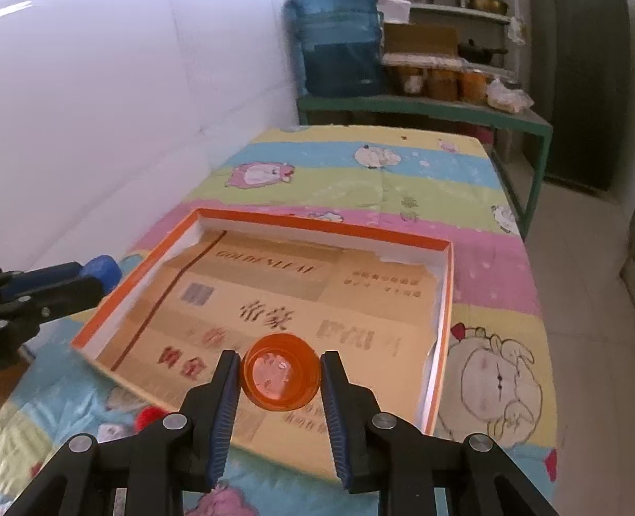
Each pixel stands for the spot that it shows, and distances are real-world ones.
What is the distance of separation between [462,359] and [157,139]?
0.484 meters

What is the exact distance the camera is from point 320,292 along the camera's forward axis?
0.958 ft

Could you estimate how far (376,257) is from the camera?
0.327m

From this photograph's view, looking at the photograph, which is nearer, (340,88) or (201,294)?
(201,294)

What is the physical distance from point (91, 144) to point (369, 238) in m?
0.353

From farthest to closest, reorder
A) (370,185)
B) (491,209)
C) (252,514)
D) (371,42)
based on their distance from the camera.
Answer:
(371,42) > (370,185) > (491,209) > (252,514)

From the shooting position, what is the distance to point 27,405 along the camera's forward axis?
0.195 m

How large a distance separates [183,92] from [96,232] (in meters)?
0.280

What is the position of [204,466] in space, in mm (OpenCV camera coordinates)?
(-26, 50, 61)

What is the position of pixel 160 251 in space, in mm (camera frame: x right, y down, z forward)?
(-174, -9, 327)

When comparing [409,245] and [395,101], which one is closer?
[409,245]

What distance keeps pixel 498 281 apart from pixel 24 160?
1.689 ft

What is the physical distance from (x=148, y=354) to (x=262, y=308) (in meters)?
0.113

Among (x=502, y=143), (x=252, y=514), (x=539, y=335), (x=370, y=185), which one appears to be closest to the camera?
(x=252, y=514)

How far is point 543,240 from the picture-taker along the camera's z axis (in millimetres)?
1158

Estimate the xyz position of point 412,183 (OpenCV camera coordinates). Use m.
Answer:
(0.142, -0.110, 0.455)

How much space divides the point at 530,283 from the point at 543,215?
1386 millimetres

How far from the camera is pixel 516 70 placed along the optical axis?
1384mm

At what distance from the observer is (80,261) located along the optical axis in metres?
0.317

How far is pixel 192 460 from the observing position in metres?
0.062

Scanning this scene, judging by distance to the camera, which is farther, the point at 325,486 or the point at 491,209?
the point at 491,209

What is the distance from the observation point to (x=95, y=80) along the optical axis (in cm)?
28.7

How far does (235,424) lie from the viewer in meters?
0.201
